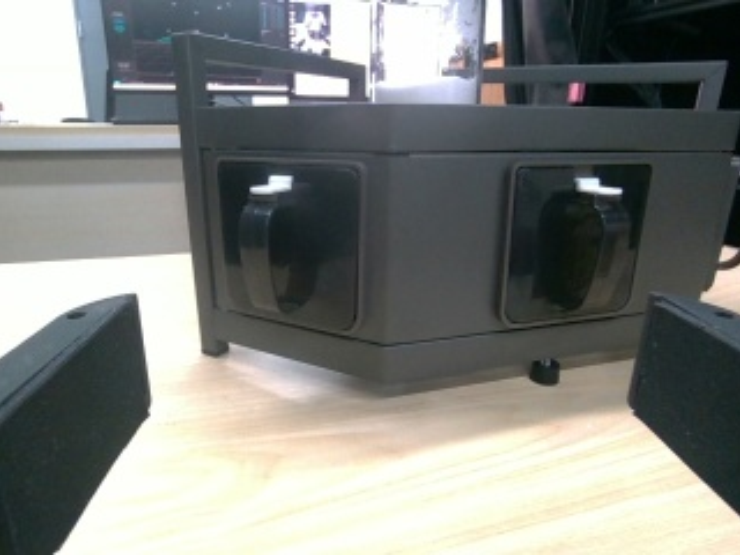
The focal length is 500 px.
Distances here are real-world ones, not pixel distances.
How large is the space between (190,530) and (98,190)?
153.7 centimetres

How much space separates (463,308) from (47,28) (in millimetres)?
4263

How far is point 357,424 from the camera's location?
0.14 meters

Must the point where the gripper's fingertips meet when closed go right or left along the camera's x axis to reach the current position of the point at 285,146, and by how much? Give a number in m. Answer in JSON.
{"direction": "left", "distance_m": 0.027}

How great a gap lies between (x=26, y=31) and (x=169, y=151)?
9.480 ft

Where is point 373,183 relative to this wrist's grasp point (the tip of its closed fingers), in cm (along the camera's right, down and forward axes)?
(-0.2, -3.2, 2.2)

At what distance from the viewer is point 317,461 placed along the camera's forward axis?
0.13m

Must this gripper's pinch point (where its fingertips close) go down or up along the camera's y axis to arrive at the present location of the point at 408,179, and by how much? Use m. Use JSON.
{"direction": "up", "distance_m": 0.033}

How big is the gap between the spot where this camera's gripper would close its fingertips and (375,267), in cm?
2.9

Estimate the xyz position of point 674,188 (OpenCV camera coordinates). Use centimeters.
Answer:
(10.4, -3.1, 17.9)

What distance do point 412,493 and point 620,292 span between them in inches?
4.30

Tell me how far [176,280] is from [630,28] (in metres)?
1.61

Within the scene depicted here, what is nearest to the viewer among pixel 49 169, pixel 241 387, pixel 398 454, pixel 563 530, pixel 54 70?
pixel 563 530

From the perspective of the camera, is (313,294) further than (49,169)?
No

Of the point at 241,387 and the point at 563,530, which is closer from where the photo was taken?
the point at 563,530

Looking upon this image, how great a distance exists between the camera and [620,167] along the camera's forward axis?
164mm

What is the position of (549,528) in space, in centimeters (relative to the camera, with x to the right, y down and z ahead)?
(3.8, 5.4, 11.0)

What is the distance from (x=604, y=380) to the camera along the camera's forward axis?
0.589 ft

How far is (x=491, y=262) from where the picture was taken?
0.508ft

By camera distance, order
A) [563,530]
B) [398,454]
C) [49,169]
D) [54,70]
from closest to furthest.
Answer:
1. [563,530]
2. [398,454]
3. [49,169]
4. [54,70]

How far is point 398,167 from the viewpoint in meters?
0.13

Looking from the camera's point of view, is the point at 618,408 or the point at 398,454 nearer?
the point at 398,454

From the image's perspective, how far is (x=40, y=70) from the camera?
3361mm

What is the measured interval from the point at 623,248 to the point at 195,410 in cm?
13.4

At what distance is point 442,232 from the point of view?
144 mm

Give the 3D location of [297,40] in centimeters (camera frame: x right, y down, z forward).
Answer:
(-25.9, -83.7, 174.8)

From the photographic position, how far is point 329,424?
0.467 ft
